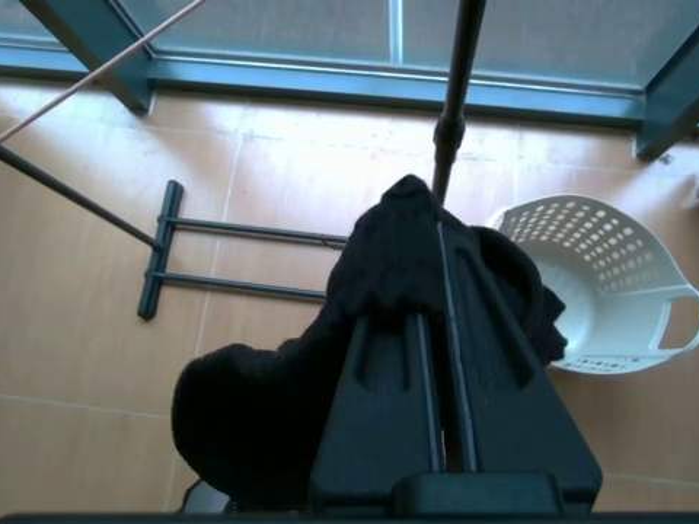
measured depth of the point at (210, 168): 1.42 meters
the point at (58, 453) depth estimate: 1.28 meters
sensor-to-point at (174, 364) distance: 1.30 meters
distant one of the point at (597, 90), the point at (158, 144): The point at (158, 144)
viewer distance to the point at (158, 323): 1.33 meters
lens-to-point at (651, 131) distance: 1.21 meters
